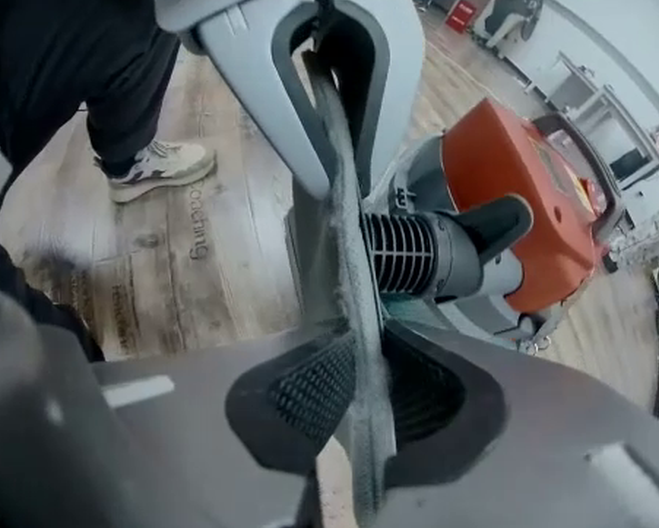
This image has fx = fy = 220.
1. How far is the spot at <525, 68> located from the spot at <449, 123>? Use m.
Roughly 3.577 m.
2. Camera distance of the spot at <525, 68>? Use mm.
Approximately 1731 mm.
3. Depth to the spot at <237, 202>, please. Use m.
I'd estimate 0.508 m.
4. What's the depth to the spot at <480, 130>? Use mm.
The camera is 133 mm from the spot at <480, 130>.
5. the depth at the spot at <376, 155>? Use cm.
About 9.8 cm.
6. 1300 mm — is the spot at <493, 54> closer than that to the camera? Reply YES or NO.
NO
